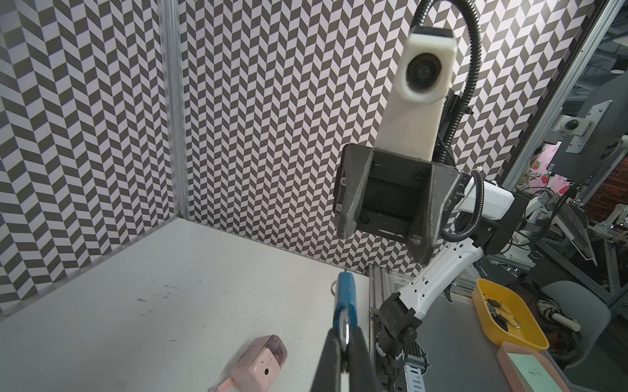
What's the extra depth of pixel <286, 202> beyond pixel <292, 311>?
roughly 20.4cm
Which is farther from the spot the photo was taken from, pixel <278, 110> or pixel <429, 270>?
pixel <278, 110>
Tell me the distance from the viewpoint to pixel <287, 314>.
roughly 56.2cm
